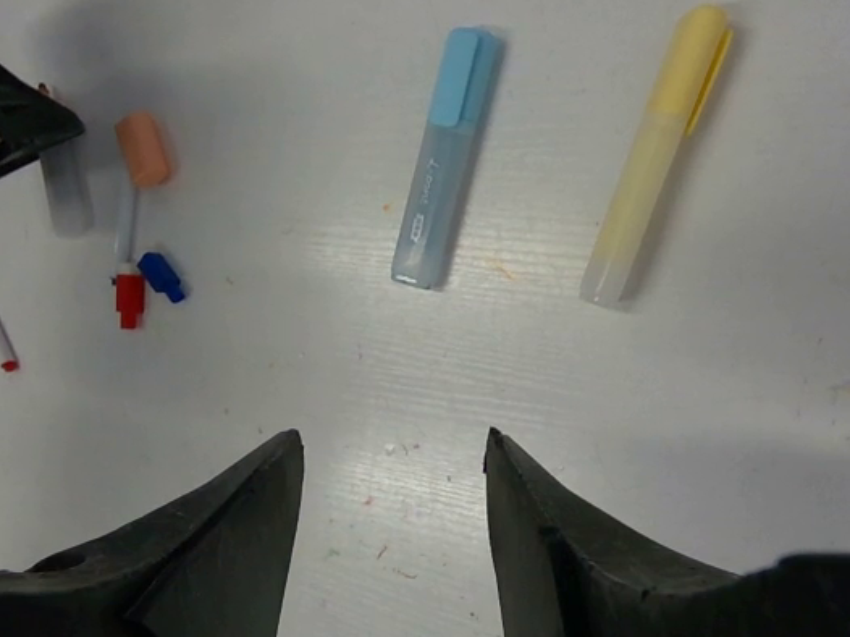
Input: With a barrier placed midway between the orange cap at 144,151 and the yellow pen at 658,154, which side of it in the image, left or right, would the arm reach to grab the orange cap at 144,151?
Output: Left
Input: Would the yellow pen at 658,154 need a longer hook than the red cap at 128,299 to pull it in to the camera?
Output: No
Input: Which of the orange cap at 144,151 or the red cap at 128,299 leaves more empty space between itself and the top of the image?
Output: The red cap
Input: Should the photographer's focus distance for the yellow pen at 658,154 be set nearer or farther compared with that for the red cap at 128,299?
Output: Nearer
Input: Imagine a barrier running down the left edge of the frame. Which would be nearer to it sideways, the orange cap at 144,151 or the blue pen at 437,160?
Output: The orange cap
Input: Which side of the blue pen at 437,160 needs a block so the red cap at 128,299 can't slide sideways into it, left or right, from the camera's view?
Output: Left
